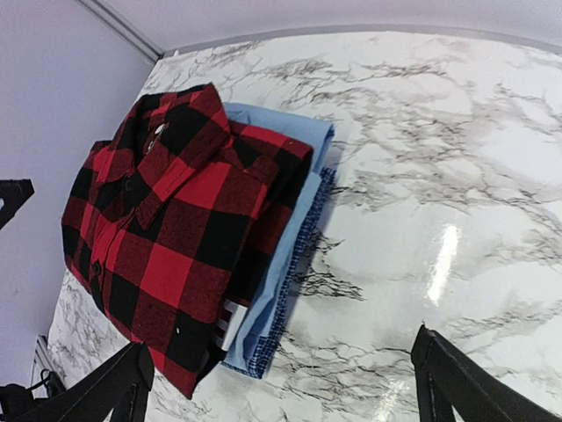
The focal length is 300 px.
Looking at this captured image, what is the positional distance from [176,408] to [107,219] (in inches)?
9.31

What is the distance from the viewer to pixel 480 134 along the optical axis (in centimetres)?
23.9

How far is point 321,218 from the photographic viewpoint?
0.965ft

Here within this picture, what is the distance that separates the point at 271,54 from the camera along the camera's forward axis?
41.2 cm

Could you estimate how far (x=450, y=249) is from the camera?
22.7 cm

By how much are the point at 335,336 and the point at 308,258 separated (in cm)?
7.8

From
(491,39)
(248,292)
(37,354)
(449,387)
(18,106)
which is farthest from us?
(37,354)

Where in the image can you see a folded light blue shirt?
[319,151]

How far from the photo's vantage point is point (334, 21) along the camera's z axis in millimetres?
374

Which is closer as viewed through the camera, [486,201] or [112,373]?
[112,373]

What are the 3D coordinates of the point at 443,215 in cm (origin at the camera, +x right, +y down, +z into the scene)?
(14.9, 0.6, 23.8)

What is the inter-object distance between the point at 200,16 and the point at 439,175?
0.474 meters

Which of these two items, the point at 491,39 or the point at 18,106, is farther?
the point at 18,106

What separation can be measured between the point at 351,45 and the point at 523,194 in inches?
10.82

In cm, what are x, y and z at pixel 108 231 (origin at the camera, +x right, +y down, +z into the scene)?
(-14.7, 2.0, 24.2)

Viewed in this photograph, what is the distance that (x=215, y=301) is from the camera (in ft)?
0.612

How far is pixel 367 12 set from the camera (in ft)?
1.097

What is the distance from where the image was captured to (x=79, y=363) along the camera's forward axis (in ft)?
1.361
